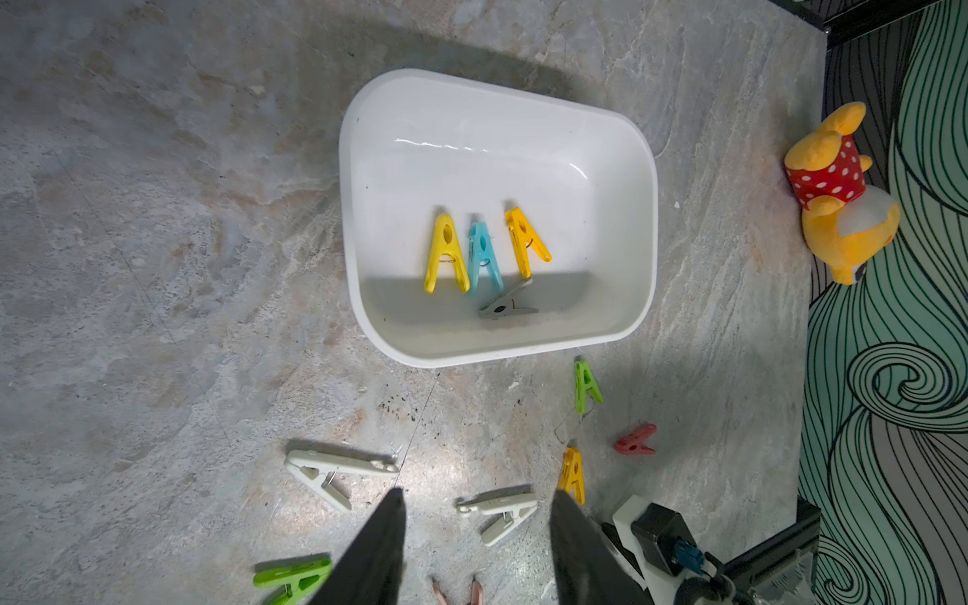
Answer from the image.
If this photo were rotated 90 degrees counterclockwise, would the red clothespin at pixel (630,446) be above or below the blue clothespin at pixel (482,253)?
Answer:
Above.
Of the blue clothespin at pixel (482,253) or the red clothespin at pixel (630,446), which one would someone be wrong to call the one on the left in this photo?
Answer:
The red clothespin.
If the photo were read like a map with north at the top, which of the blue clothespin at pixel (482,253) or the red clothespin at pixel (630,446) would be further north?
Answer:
The blue clothespin.
